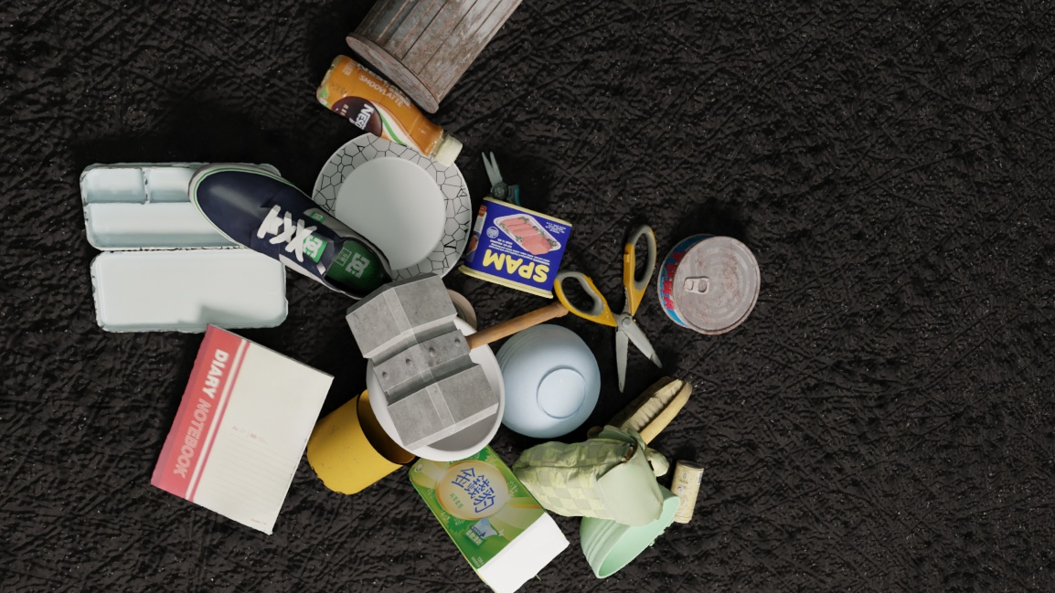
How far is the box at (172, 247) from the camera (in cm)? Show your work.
Opposite edges: (89, 271), (285, 271)
Real span parallel to the image plane ≈ 21.4 cm
Span in pixels = 285 - 89 = 196 px
Focal length ≈ 840 px
Depth = focal length * real span / span in pixels = 840 * 21.4 / 196 = 91.7 cm
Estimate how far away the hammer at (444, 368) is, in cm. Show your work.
Opposite edges: (381, 392), (561, 306)
Real span parallel to the image plane ≈ 22.9 cm
Span in pixels = sqrt((561 - 381)^2 + (392 - 306)^2) = 199 px
Depth = focal length * real span / span in pixels = 840 * 22.9 / 199 = 96.7 cm
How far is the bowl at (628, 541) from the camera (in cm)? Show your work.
Opposite edges: (580, 543), (680, 501)
Real span parallel to the image plane ≈ 14.4 cm
Span in pixels = sqrt((680 - 580)^2 + (543 - 501)^2) = 108 px
Depth = focal length * real span / span in pixels = 840 * 14.4 / 108 = 112.0 cm
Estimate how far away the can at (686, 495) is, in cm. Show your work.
Opposite edges: (691, 462), (675, 522)
Real span parallel to the image plane ≈ 8.7 cm
Span in pixels = sqrt((691 - 675)^2 + (522 - 462)^2) = 62 px
Depth = focal length * real span / span in pixels = 840 * 8.7 / 62 = 117.9 cm
